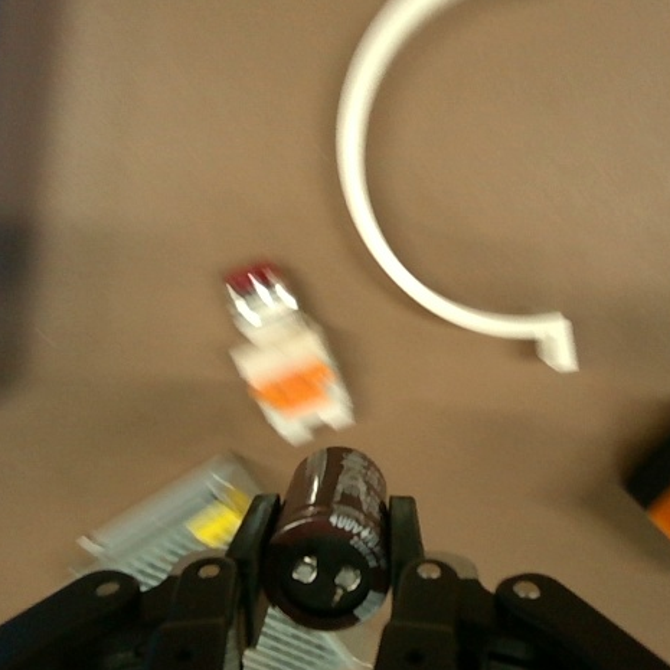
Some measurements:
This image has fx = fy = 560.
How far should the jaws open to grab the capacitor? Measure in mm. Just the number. 28
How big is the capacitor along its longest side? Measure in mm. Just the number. 47
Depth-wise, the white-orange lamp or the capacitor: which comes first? capacitor
